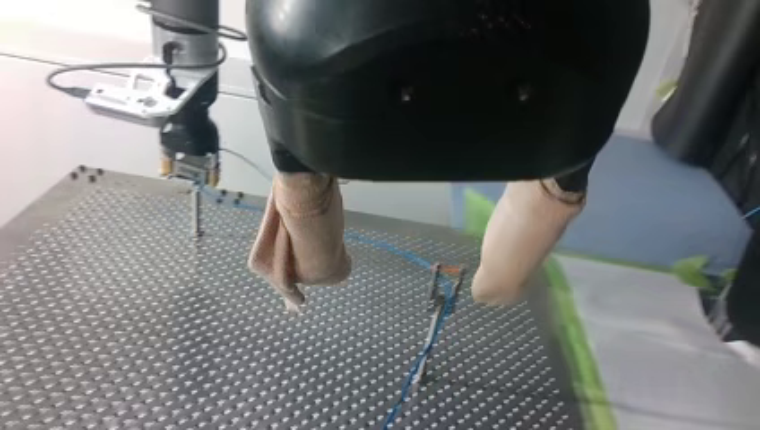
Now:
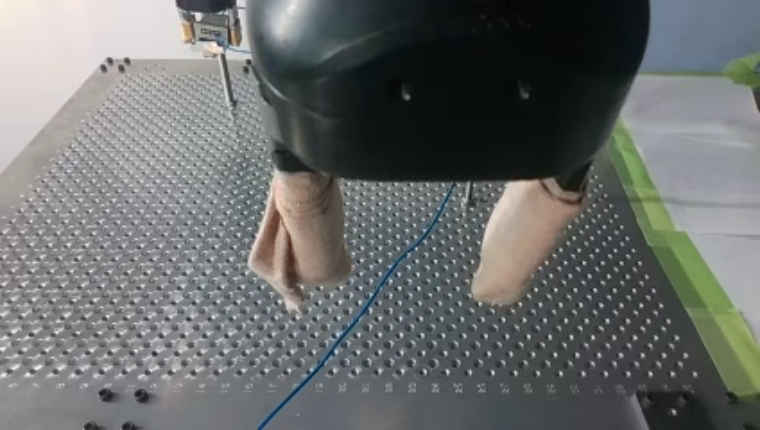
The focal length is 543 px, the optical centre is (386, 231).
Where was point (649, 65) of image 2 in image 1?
[604, 251]
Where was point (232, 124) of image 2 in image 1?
[192, 258]
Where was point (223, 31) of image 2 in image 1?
[201, 172]
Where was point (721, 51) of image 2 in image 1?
[671, 247]
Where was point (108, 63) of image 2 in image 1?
[80, 171]
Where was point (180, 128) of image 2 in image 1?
[140, 253]
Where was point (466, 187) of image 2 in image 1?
[419, 365]
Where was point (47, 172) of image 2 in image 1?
out of view
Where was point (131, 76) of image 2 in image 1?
[101, 188]
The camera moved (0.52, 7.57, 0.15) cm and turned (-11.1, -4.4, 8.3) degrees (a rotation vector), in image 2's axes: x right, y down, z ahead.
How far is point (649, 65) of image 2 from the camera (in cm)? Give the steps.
Same point in image 1: (604, 251)
Lens distortion: small
Without the rotation = (604, 251) rotated by (11.1, 4.4, -8.3) degrees = (651, 107)
Shift in y = 107 − 65 = 42 px
Pixels from centre = 107 − 231 = -124 px
Depth = (focal length × move down − pixels from centre × move ahead) / shift = (543 × 7.57 − (-124) × 0.15) / 42 = (4110.51 − (-18.6)) / 42 = 4129.11 / 42 = 98.3 cm
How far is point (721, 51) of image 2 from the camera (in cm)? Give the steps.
Same point in image 1: (671, 247)
Lens distortion: small
Without the rotation = (671, 247) rotated by (11.1, 4.4, -8.3) degrees = (725, 92)
Shift in y = 92 − 51 = 41 px
Pixels from centre = 92 − 231 = -139 px
Depth = (focal length × move down − pixels from centre × move ahead) / shift = (543 × 7.57 − (-139) × 0.15) / 41 = (4110.51 − (-20.85)) / 41 = 4131.36 / 41 = 100.8 cm
